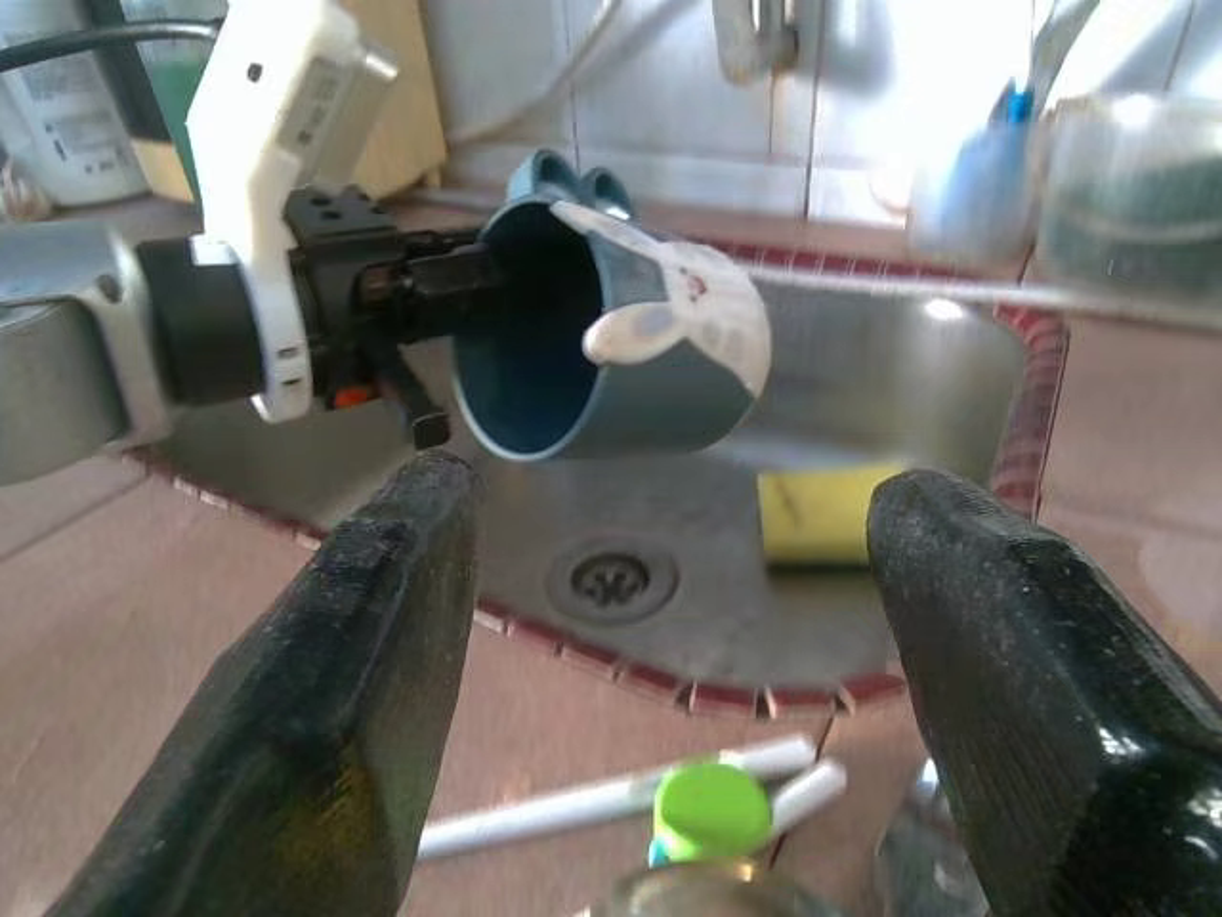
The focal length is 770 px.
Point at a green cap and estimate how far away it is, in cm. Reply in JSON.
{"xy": [711, 807], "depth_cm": 17.9}
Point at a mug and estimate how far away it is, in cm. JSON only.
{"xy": [631, 344], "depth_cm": 22.6}
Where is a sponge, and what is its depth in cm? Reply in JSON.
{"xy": [812, 511], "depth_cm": 48.9}
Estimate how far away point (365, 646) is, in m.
0.062
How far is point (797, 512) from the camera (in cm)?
49.0
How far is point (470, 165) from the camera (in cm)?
66.2
